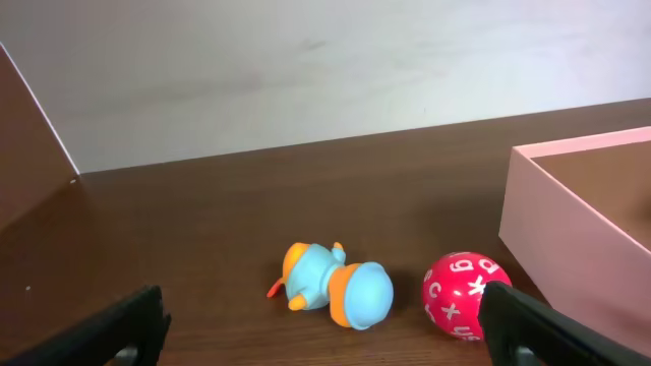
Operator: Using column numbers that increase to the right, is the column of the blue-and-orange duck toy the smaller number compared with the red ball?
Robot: yes
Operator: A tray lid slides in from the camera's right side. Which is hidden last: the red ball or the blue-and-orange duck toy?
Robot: the blue-and-orange duck toy
